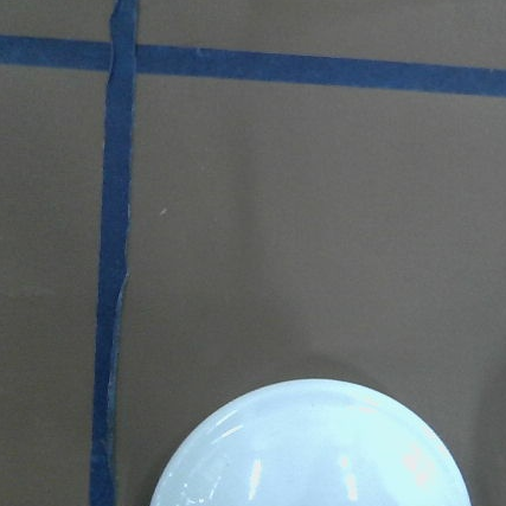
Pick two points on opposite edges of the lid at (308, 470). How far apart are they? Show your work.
Real size ≈ 10.1 cm
Edge pixels: (165, 470), (459, 470)
Apparent size = 459 - 165 = 294 px
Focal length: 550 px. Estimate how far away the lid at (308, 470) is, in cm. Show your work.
Depth = focal length * real size / apparent size = 550 * 10.1 / 294 = 18.9 cm
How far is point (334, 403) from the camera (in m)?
0.18
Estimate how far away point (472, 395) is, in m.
0.20
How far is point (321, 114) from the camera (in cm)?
19.1
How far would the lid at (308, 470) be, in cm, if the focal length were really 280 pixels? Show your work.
Depth = focal length * real size / apparent size = 280 * 10.1 / 294 = 9.6 cm
